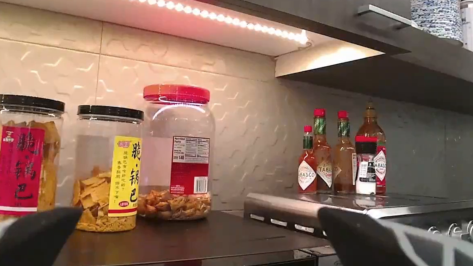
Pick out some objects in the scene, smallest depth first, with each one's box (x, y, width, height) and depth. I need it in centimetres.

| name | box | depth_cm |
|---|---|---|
| jar with yellow label | [72, 105, 72, 127] | 53.9 |
| jar with red label | [139, 84, 76, 136] | 65.6 |
| hot sauce bottle | [355, 102, 32, 93] | 77.5 |
| hot sauce bottle | [297, 126, 22, 67] | 77.6 |
| hot sauce bottle | [313, 108, 21, 85] | 80.9 |
| hot sauce bottle | [333, 110, 25, 84] | 81.2 |

